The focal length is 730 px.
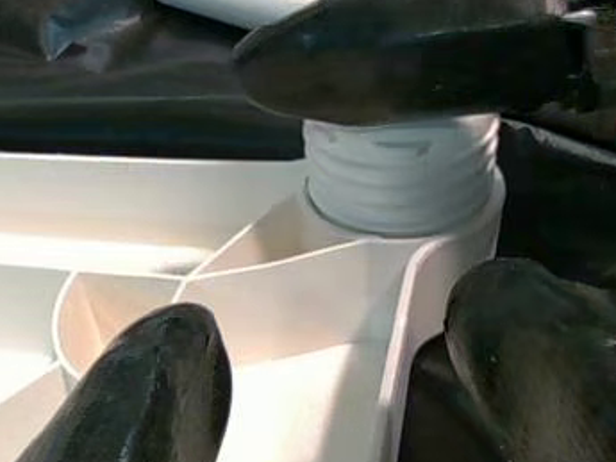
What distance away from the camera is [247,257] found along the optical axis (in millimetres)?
184

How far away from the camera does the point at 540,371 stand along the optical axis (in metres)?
0.078

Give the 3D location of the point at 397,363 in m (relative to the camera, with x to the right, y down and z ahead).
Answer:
(0.019, 0.028, 0.155)

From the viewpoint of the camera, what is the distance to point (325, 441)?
159 millimetres

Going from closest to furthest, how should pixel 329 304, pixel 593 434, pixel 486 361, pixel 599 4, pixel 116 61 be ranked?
pixel 593 434
pixel 486 361
pixel 599 4
pixel 329 304
pixel 116 61

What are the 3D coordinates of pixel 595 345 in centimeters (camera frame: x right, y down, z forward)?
(2.9, 1.1, 7.3)

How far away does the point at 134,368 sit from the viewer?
0.076 metres

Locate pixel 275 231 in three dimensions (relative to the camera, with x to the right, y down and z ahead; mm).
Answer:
(-9, 0, 191)

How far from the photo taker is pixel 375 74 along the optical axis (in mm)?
142

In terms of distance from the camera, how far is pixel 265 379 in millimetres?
175

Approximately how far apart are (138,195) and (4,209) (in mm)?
50

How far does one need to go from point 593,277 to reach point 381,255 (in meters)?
0.068

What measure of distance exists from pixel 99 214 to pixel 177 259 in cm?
3.1

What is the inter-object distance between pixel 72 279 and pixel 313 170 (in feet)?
0.217

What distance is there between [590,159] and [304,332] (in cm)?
12.0

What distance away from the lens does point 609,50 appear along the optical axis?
0.133 m

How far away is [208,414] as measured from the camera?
88mm

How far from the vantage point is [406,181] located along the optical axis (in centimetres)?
16.9

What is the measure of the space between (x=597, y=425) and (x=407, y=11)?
0.093 meters

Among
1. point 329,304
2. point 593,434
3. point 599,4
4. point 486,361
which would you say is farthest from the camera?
point 329,304

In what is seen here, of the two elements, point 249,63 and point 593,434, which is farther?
point 249,63

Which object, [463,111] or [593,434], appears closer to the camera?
[593,434]

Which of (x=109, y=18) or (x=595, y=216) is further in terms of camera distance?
(x=109, y=18)
